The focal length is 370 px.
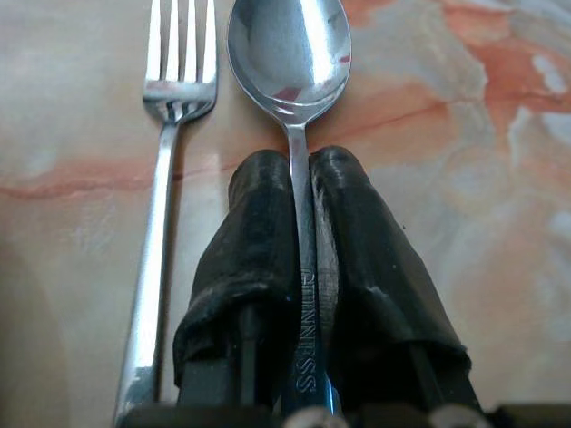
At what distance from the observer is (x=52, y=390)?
2.98 inches

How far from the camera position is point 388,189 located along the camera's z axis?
11.9 centimetres

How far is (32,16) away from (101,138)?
7.0 centimetres

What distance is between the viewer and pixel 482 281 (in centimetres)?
10.8

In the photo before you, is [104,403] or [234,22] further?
[234,22]

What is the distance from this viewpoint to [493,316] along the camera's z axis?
0.334 feet

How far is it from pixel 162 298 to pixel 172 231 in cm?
1.9

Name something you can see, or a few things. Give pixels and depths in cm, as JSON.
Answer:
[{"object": "spoon", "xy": [289, 51], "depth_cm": 12.8}, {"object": "fork", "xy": [170, 160], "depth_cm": 10.6}]

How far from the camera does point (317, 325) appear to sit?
0.080m

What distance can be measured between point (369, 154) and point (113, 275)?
0.085 m

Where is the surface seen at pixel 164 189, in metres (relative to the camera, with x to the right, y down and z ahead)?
(-0.033, -0.007, 0.101)

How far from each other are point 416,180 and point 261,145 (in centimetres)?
5.3

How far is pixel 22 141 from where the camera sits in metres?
0.105

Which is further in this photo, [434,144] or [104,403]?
[434,144]

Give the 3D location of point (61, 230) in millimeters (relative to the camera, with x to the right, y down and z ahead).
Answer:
(-57, 4, 93)

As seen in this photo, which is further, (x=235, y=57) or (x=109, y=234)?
(x=235, y=57)

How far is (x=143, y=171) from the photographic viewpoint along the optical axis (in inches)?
4.08

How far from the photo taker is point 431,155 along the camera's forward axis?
0.128m
